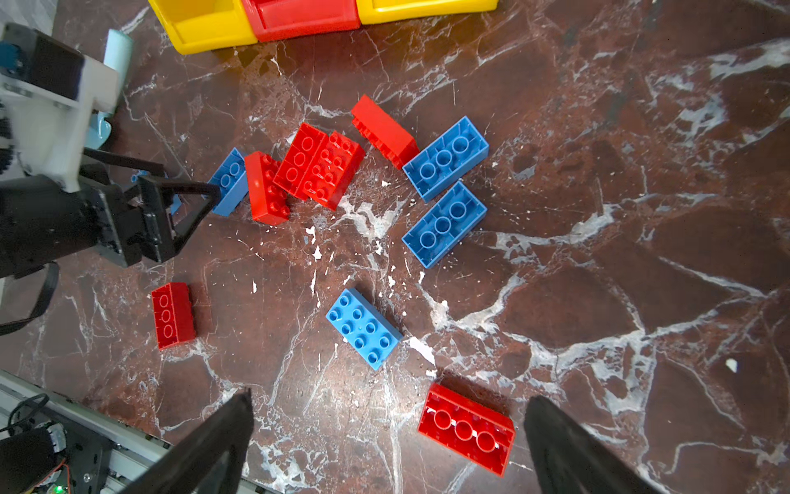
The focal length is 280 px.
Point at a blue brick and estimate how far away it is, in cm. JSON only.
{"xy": [456, 151], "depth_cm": 22.7}
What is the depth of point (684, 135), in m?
0.20
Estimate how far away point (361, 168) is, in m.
0.28
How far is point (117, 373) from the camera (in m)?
0.36
